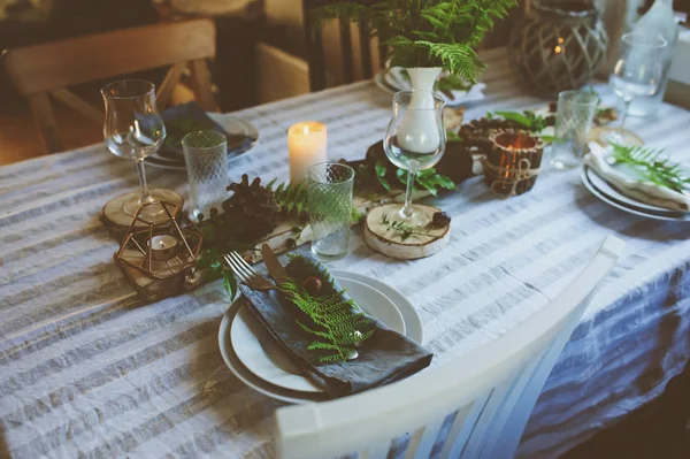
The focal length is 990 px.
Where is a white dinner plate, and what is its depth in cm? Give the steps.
Pixel: (301, 395)
Endpoints: (230, 369), (412, 305)
Apparent size = sqrt((412 - 230)^2 + (369 - 305)^2) = 193 px
Physical size ≈ 22.8 cm
Depth = focal length * physical size / apparent size = 990 * 22.8 / 193 = 117.0 cm
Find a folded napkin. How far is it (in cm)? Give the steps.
Pixel: (335, 375)
Endpoints: (243, 295), (408, 375)
Apparent size = sqrt((408 - 243)^2 + (375 - 295)^2) = 183 px
Physical size ≈ 21.3 cm
Depth = focal length * physical size / apparent size = 990 * 21.3 / 183 = 115.2 cm
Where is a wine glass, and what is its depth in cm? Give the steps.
Pixel: (136, 139)
Endpoints: (124, 79), (152, 221)
Apparent size = sqrt((152 - 124)^2 + (221 - 79)^2) = 145 px
Physical size ≈ 20.5 cm
Depth = focal length * physical size / apparent size = 990 * 20.5 / 145 = 140.0 cm
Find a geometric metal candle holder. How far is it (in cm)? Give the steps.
Pixel: (160, 252)
Endpoints: (153, 299), (168, 203)
Apparent size = sqrt((168 - 153)^2 + (299 - 203)^2) = 97 px
Physical size ≈ 12.9 cm
Depth = focal length * physical size / apparent size = 990 * 12.9 / 97 = 131.7 cm
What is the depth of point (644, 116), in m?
1.788
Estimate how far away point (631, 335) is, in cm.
132.7
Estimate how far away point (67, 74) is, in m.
1.796
